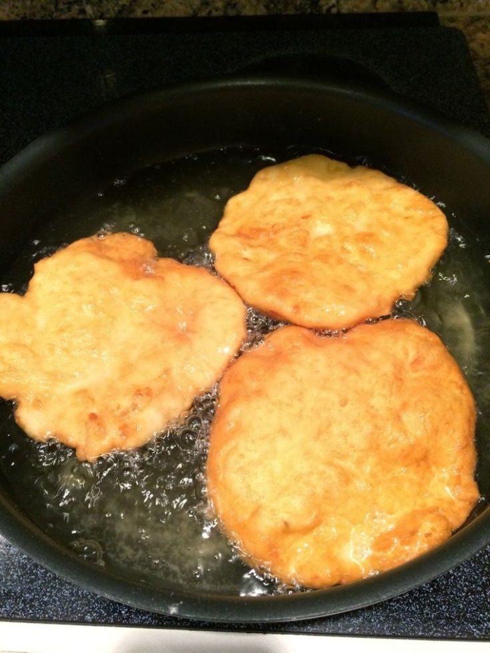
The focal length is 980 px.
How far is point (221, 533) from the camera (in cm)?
48.3
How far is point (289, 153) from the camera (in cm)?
61.0
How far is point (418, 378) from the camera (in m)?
0.51
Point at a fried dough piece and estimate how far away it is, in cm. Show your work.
Position in the image: (341, 452)
Edges: (221, 524), (463, 380)
Span in the image = sqrt((463 - 221)^2 + (524 - 380)^2) = 282 px
True span: about 14.0 cm
Depth = focal length * true span / span in the image = 980 * 14.0 / 282 = 48.7 cm
